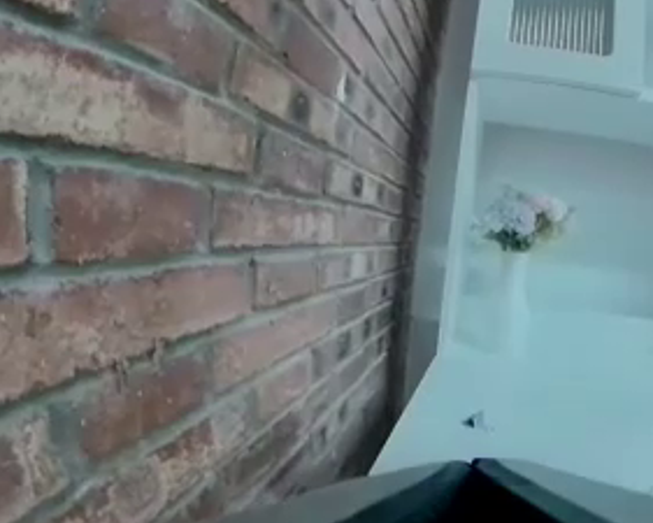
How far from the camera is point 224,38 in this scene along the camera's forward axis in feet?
0.843

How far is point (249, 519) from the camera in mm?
75

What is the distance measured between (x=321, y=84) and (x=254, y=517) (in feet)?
1.330

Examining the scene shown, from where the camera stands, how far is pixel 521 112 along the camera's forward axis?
2.103 ft

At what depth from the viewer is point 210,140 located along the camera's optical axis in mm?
271

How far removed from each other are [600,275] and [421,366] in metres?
0.549

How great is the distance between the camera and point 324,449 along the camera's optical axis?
501mm

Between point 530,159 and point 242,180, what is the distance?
2.363ft

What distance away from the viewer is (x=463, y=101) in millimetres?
829

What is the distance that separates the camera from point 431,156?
87.3 centimetres

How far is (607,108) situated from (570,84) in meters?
0.114

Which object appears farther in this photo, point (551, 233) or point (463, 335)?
point (463, 335)

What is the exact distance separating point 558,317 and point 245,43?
75.9cm

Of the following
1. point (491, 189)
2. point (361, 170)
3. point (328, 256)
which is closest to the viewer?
point (328, 256)

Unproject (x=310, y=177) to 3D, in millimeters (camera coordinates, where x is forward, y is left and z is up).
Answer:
(406, 20, 93)

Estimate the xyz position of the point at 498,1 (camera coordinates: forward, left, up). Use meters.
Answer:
(0.499, -0.258, 0.474)

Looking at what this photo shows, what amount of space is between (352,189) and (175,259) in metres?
0.306

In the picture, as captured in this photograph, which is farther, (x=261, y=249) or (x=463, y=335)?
(x=463, y=335)

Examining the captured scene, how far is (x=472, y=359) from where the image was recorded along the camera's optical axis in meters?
0.576

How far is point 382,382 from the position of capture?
0.757 m

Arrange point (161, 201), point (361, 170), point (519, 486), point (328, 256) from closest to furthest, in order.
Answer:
1. point (519, 486)
2. point (161, 201)
3. point (328, 256)
4. point (361, 170)

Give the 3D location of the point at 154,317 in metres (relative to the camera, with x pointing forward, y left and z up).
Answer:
(0.244, 0.116, -0.035)

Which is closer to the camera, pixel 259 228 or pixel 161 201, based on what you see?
pixel 161 201
